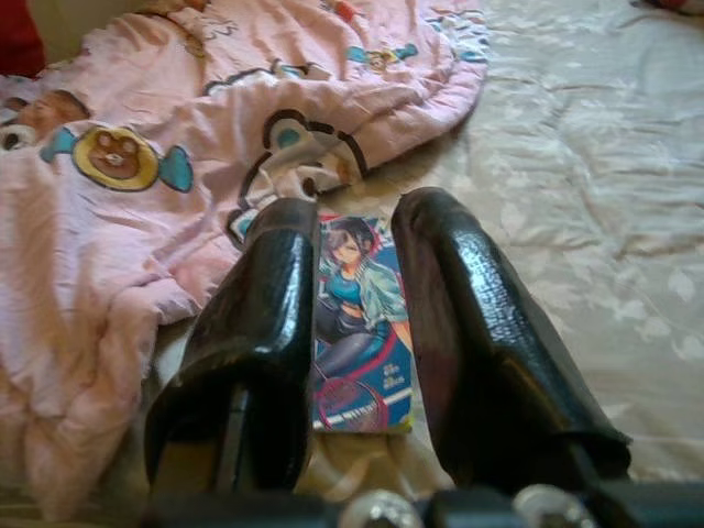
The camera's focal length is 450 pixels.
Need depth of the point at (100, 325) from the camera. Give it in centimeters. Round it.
I'd estimate 31 centimeters.
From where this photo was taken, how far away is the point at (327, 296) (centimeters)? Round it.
It's roughly 36 centimeters from the lens.
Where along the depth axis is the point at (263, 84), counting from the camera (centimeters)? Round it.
Around 46 centimeters.
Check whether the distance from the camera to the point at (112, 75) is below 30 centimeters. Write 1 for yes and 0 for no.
0
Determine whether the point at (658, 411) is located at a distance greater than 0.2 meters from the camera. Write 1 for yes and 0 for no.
1
